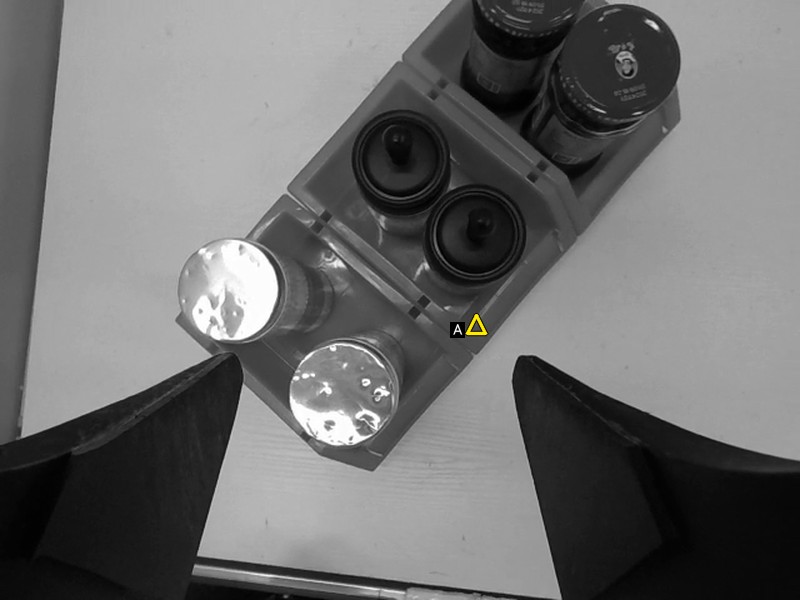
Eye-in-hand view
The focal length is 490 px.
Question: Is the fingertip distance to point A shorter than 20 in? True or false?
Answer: true

